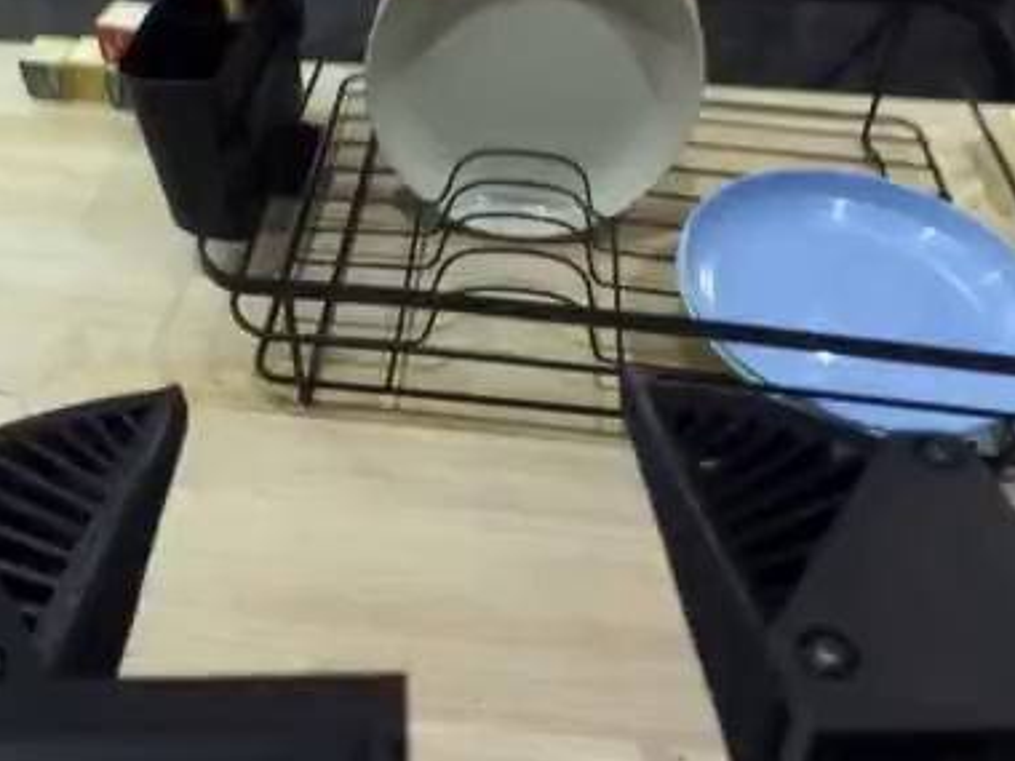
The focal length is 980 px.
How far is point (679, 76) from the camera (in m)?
0.508
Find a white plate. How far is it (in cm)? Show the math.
Pixel: (535, 52)
Endpoints: (369, 73), (703, 73)
Span in pixels = 703 - 369 = 334 px
Real span ~ 17.4 cm
Distance from the camera = focal length * real span / span in pixels = 980 * 17.4 / 334 = 51.1 cm
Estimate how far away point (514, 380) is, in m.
0.486
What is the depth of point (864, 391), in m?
0.448
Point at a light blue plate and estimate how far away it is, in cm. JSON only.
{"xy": [821, 252], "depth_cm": 51.1}
